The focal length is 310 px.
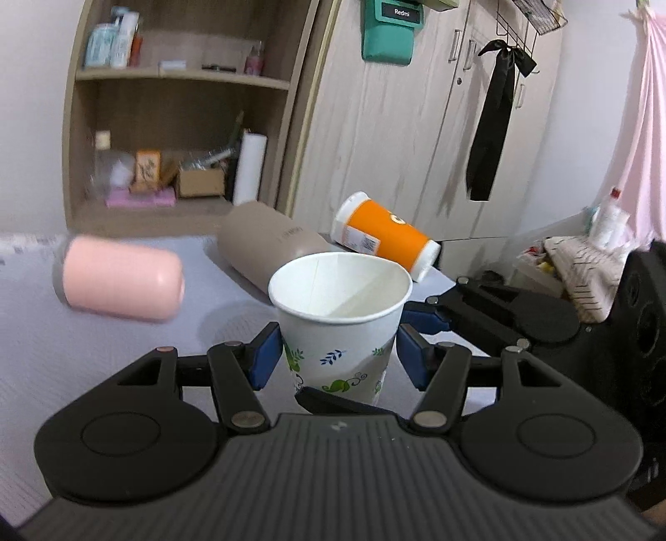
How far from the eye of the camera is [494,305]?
0.162 meters

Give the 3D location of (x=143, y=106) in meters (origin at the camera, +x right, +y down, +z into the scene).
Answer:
(-0.526, -0.406, 0.651)

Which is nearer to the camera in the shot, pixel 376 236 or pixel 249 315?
pixel 249 315

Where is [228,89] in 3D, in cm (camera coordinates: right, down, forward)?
(-30.6, -47.1, 75.0)

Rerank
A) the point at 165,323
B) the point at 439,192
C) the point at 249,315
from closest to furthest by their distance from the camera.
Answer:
the point at 165,323, the point at 249,315, the point at 439,192

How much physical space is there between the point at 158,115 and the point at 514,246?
1.498 meters

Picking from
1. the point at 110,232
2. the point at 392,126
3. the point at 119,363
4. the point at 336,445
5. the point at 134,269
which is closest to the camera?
the point at 336,445

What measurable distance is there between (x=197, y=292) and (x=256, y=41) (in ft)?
2.569

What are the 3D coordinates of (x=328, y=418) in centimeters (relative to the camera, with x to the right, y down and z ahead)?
(-0.2, 3.5, 6.0)

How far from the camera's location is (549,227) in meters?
1.137

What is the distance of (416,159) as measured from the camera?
772 mm

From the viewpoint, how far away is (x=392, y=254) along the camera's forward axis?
40.1cm

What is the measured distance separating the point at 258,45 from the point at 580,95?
4.296 feet

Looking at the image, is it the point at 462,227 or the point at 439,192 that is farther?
the point at 462,227

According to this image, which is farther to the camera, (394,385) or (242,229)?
(242,229)

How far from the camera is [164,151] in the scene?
2.454ft

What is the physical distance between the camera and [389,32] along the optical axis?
52.1cm

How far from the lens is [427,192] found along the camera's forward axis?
85.5 cm

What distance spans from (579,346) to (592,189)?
1.270 m

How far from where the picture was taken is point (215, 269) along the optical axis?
32.3 cm

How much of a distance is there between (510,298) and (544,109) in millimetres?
1339

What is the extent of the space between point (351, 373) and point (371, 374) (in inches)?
0.47

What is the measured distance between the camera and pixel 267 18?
2.232 ft
